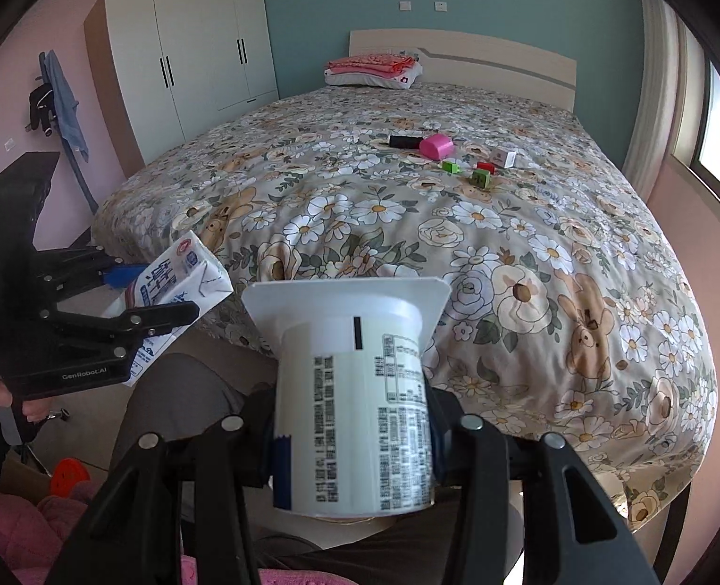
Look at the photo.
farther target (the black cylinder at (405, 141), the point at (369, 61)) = The point at (369, 61)
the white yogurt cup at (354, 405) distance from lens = 6.6 cm
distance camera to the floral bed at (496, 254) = 34.8 cm
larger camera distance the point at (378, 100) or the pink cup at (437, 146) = The point at (378, 100)
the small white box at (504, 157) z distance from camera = 58.0 cm
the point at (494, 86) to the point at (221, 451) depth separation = 149.3 cm
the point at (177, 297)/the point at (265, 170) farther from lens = The point at (265, 170)
